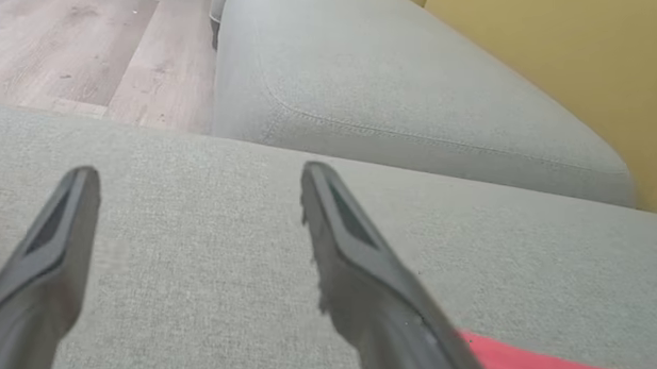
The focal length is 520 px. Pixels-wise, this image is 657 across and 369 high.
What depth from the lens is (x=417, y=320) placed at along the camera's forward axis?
7.5cm

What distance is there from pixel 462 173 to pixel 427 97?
0.126 metres

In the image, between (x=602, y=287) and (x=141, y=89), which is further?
(x=141, y=89)

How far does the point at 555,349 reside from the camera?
0.342m

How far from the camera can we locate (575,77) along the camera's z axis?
1.060 meters

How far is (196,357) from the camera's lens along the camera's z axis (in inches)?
9.94

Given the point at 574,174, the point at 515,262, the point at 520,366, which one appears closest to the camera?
the point at 520,366

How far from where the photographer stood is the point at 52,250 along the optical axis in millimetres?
74

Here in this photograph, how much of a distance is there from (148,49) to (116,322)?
161.5 cm

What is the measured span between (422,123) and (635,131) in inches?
15.21

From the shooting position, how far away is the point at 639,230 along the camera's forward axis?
551 millimetres

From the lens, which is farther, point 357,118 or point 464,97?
point 464,97

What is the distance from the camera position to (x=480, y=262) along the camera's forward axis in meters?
0.399

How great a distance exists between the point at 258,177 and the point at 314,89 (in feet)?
1.111

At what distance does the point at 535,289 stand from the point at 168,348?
0.825 ft

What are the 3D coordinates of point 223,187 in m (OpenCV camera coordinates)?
(-0.079, 0.003, 0.391)

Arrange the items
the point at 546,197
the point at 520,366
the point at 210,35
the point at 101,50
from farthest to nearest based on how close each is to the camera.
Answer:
the point at 210,35 > the point at 101,50 > the point at 546,197 > the point at 520,366

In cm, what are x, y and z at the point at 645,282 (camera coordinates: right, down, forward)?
(22.7, 7.0, 44.6)

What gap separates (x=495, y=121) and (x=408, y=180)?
1.142ft

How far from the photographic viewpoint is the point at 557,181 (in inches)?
31.18

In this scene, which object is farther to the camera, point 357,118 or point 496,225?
point 357,118

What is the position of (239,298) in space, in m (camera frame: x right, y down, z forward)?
(-0.050, 0.063, 0.293)

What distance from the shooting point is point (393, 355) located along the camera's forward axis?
0.073 metres
